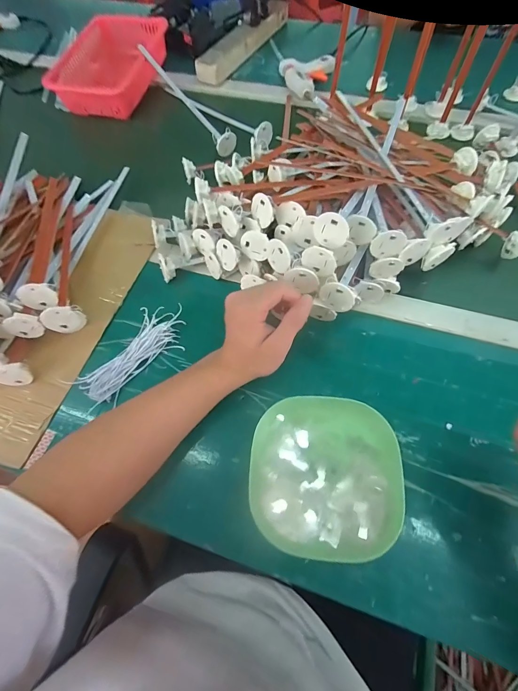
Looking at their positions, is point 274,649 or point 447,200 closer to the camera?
point 274,649

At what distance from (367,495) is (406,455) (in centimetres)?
6.1

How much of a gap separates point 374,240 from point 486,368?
196 mm

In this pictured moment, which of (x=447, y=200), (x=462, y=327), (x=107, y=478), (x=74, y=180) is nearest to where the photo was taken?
(x=107, y=478)

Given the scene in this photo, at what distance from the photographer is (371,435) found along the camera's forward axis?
342 mm

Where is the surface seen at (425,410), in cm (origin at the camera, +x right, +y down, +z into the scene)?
(18.3, 7.2, 35.4)

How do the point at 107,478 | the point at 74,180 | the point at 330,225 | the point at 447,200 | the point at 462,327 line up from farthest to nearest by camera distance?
the point at 74,180, the point at 447,200, the point at 462,327, the point at 330,225, the point at 107,478

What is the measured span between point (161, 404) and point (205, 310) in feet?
0.45

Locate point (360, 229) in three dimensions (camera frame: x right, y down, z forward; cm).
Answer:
(11.5, -13.3, 36.7)

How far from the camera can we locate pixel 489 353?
0.38 m

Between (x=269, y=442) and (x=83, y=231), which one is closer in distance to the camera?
(x=269, y=442)

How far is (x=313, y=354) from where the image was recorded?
39.4 centimetres

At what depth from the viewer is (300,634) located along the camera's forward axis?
41.7cm

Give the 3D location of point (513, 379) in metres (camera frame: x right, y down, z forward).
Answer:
(0.287, 0.038, 0.365)

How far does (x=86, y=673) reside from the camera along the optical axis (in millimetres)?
236

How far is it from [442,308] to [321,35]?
0.85 meters

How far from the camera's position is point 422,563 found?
0.977 ft

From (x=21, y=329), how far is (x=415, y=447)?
456 millimetres

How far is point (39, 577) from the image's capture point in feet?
0.75

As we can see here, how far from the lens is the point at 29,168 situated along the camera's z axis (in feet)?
1.73

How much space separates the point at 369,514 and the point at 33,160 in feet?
2.33

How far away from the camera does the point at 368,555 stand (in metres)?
0.28

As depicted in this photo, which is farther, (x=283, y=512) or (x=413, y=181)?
(x=413, y=181)
